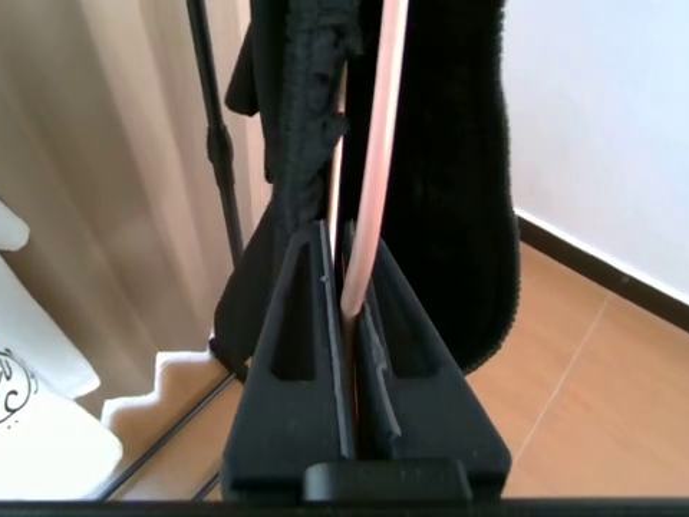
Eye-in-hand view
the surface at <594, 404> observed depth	125.7 cm
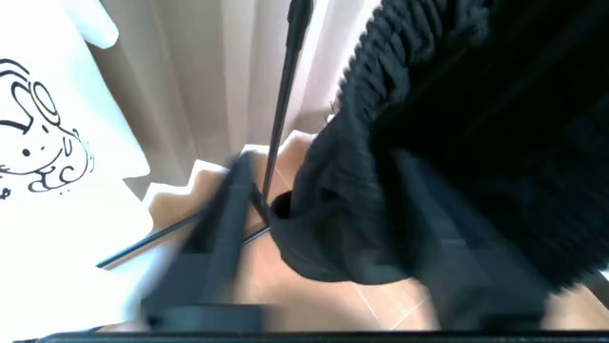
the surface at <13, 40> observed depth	33.8 cm
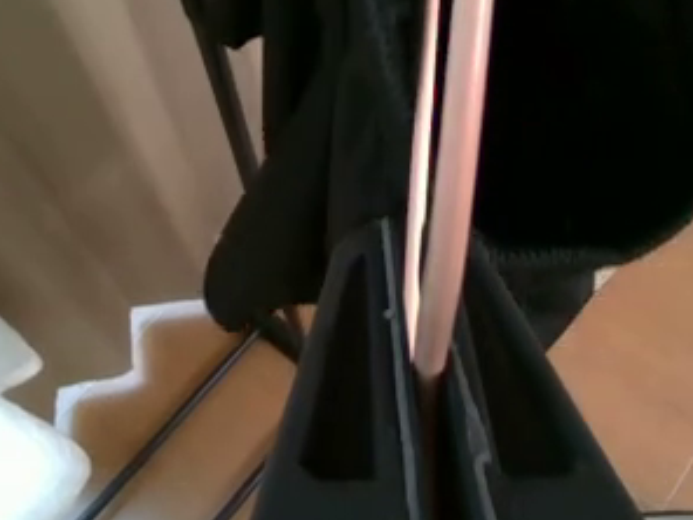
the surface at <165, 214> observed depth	110.6 cm
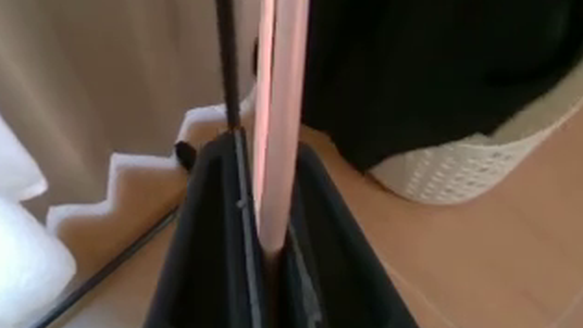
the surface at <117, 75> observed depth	104.1 cm
